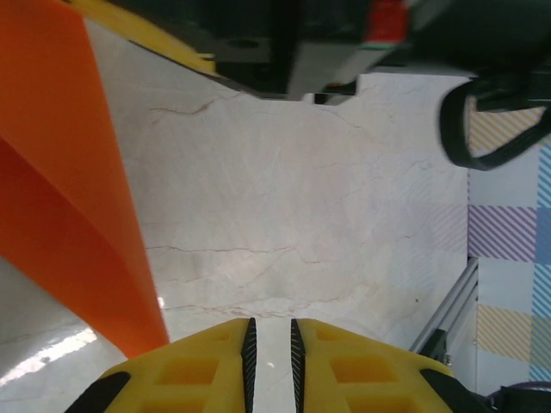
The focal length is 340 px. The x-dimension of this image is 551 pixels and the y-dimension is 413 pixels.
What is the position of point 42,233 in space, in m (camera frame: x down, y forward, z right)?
(0.007, 0.096, -0.065)

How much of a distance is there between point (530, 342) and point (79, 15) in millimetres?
707

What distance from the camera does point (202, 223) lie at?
13.9 centimetres

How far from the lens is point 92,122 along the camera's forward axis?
0.341 feet

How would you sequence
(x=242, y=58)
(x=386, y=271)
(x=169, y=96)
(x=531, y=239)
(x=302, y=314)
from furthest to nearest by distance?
(x=531, y=239) → (x=386, y=271) → (x=302, y=314) → (x=169, y=96) → (x=242, y=58)

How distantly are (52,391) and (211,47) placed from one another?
0.11 meters

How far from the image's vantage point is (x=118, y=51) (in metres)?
0.11

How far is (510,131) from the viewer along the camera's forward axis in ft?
1.62

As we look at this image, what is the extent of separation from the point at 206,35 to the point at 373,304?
249 mm

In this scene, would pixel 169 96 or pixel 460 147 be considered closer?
pixel 460 147

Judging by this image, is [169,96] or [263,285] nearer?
[169,96]

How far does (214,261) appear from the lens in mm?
145

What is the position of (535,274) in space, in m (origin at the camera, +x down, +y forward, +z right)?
(0.102, 0.515, 0.408)

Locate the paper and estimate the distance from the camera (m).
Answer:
[60, 198], 0.098 m

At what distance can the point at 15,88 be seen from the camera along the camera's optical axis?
0.292 ft

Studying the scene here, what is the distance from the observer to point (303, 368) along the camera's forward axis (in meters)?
0.07

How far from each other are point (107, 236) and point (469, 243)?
601 millimetres

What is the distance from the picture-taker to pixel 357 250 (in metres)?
0.24
